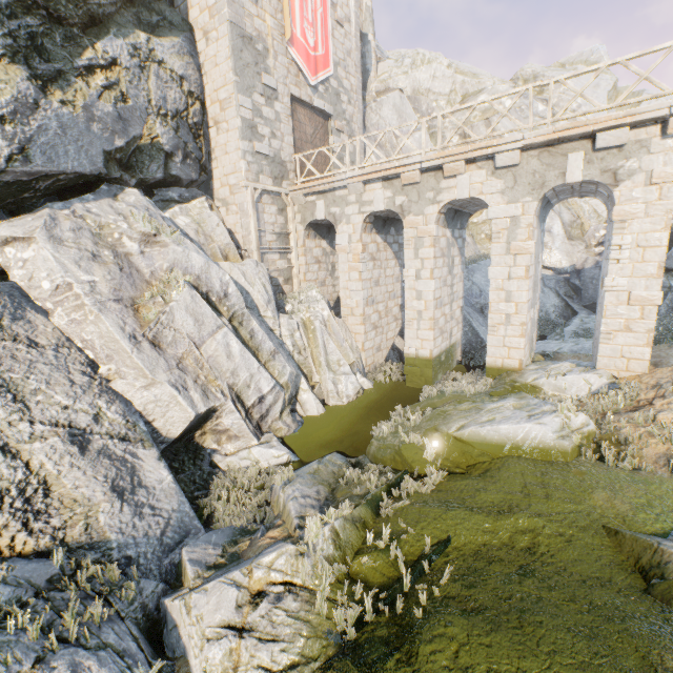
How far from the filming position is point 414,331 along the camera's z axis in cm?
1293

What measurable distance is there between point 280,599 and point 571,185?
12395mm

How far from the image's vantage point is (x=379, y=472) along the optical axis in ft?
26.2

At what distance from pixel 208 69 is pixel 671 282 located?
77.5 ft

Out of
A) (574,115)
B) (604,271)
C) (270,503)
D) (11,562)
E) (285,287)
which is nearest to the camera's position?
(11,562)

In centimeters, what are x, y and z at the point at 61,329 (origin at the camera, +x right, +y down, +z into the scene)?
(-618, -15, 757)

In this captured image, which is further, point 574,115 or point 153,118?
point 153,118

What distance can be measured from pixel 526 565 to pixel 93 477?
7.41 metres

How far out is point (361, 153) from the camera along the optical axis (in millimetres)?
19250

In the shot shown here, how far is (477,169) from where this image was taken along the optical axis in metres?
10.5

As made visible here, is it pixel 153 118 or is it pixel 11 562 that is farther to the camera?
pixel 153 118

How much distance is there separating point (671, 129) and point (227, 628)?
1324 cm

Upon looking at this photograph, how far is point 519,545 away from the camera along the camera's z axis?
5094mm

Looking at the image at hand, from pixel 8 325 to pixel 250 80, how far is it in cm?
1175

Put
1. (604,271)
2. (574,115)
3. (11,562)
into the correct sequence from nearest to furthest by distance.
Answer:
(11,562)
(574,115)
(604,271)

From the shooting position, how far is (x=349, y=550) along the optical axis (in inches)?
212

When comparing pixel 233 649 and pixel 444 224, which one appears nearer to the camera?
pixel 233 649

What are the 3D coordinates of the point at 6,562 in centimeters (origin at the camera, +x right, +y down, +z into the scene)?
(-473, 323, 482)

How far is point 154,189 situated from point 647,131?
14882 mm

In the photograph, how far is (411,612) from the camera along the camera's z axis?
442 cm

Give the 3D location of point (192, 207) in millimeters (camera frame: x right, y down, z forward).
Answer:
(-5409, -4854, 12680)

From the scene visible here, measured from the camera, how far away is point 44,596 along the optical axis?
14.7 feet

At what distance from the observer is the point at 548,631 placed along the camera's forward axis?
3645mm
